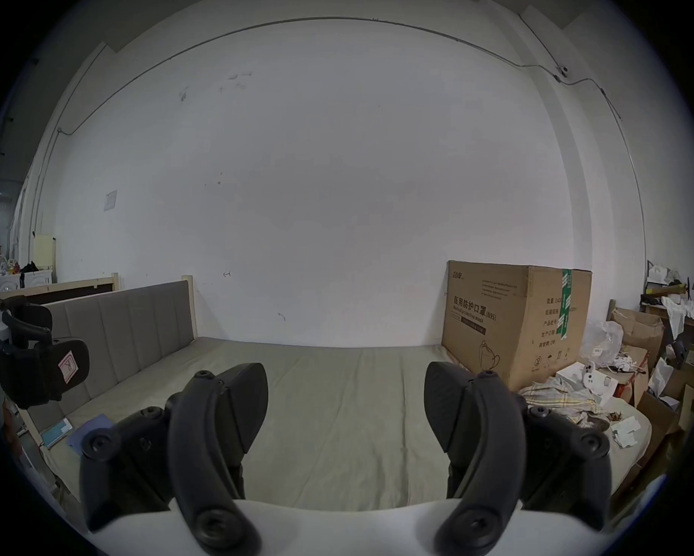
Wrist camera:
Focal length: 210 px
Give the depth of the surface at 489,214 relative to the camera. 110.0 centimeters.
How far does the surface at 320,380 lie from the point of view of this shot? 78.0 centimeters.
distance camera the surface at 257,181 104.3 centimeters.
